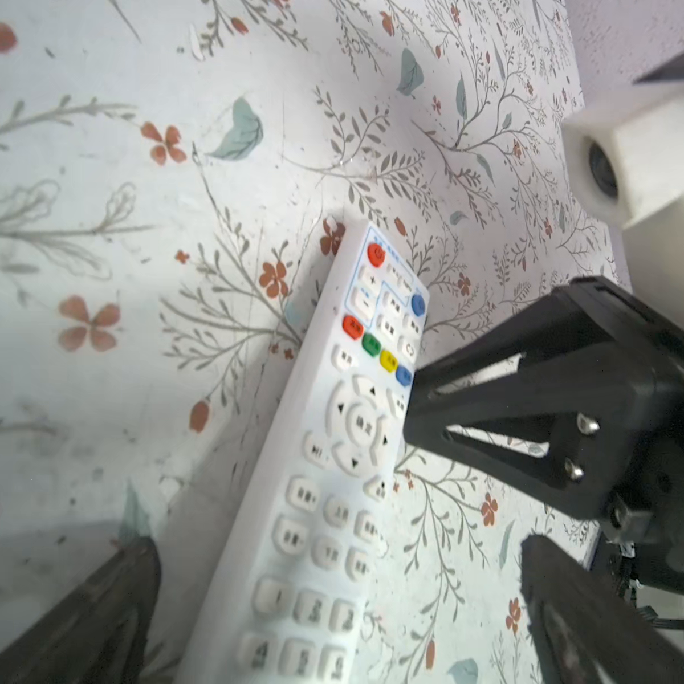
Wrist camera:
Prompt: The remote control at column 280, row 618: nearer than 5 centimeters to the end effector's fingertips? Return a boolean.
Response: True

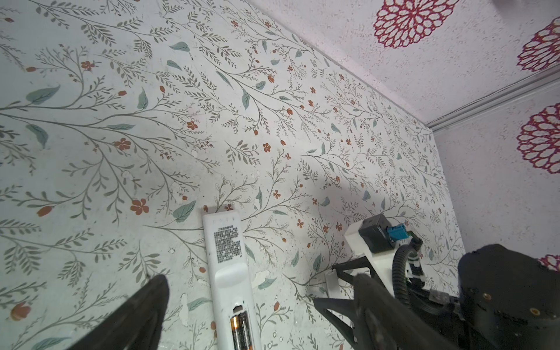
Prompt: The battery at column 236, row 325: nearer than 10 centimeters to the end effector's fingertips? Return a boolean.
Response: False

